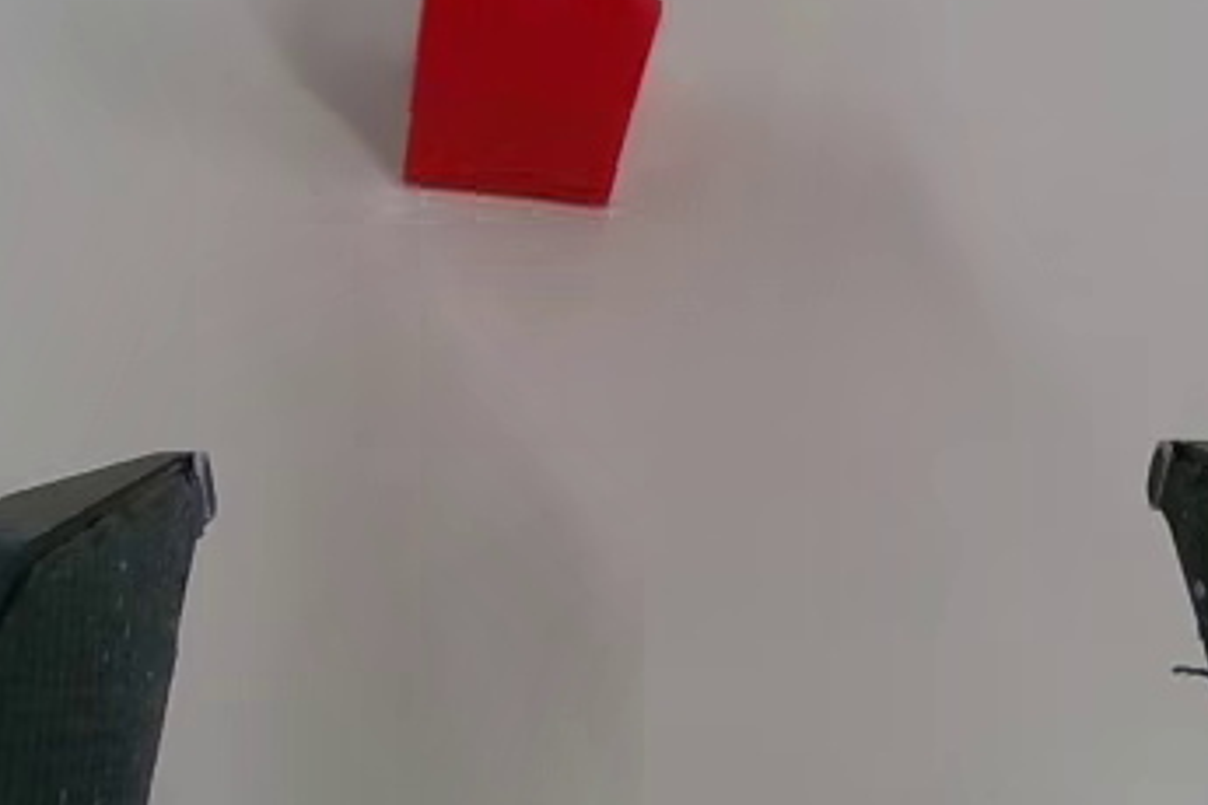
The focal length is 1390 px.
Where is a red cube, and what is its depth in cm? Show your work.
Pixel: (533, 22)
Opposite edges: (422, 9), (655, 31)
Size in pixels = sqrt((655 - 422)^2 + (31 - 9)^2) = 234 px
Real size: about 3.1 cm
Depth = focal length * real size / size in pixels = 1390 * 3.1 / 234 = 18.4 cm
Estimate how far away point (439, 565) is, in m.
0.161
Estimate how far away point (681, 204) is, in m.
0.208
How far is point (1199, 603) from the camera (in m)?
0.098
